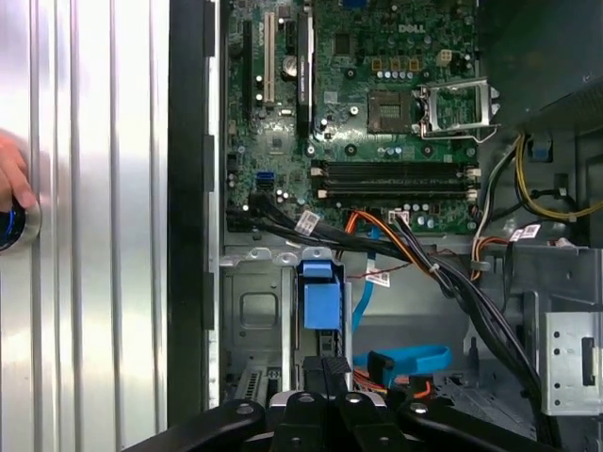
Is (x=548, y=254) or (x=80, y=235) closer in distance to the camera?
(x=548, y=254)

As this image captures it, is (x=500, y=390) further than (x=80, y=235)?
No

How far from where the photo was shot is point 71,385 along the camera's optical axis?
0.374 metres

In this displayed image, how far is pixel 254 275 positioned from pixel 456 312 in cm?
20.9

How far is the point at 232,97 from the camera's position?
1.192 ft

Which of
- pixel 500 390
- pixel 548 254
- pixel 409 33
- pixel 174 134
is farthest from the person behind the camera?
pixel 409 33

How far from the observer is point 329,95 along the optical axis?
0.367 metres

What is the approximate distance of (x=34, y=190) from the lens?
0.373m

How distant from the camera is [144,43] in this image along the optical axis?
381 millimetres

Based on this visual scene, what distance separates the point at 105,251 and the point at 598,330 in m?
0.407

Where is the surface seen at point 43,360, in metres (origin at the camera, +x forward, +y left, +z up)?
(0.373, 0.258, -0.131)

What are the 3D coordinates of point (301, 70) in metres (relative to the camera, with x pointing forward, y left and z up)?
(0.296, -0.001, 0.127)

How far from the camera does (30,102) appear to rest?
1.233ft

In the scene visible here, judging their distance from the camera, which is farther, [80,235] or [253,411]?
[80,235]

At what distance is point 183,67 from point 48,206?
10.41 inches

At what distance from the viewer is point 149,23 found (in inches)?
15.02

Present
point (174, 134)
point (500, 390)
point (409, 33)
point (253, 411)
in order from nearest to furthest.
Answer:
point (253, 411) < point (174, 134) < point (500, 390) < point (409, 33)

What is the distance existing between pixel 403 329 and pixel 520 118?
22.2 centimetres

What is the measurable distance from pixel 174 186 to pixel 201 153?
23mm

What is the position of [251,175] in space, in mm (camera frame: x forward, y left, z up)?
(361, 46, 53)

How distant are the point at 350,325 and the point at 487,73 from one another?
0.951 ft

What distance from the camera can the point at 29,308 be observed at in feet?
1.227

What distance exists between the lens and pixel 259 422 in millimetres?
105
